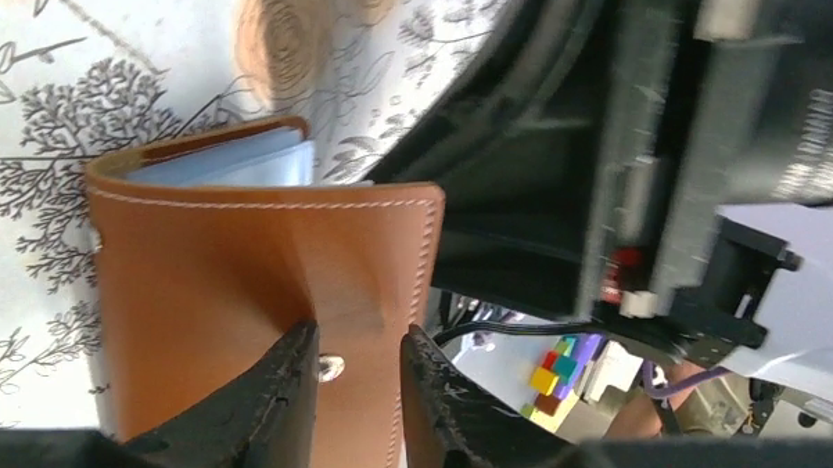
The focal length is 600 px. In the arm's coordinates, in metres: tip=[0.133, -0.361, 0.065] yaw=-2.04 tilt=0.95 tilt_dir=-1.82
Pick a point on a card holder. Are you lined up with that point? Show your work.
Card holder: pixel (229, 261)
Spot straight below the gripper: (351, 332)
Error right in the picture ≈ -0.015 m
Error up in the picture ≈ 0.024 m
Picture right, in the arm's axes = (cos(yaw), sin(yaw)) = (cos(-2.04), sin(-2.04)) = (-0.452, -0.892)
Picture up, in the arm's axes = (-sin(yaw), cos(yaw)) = (0.892, -0.452)
Move = error right · picture right + error up · picture up = -0.015 · (-0.452, -0.892) + 0.024 · (0.892, -0.452) = (0.028, 0.003) m
Target = tip + move = (0.133, -0.361) + (0.028, 0.003) = (0.161, -0.358) m
Distance to move = √(0.028² + 0.003²) = 0.028 m
Lined up (within 0.02 m)? 0.028 ≥ 0.02, so no
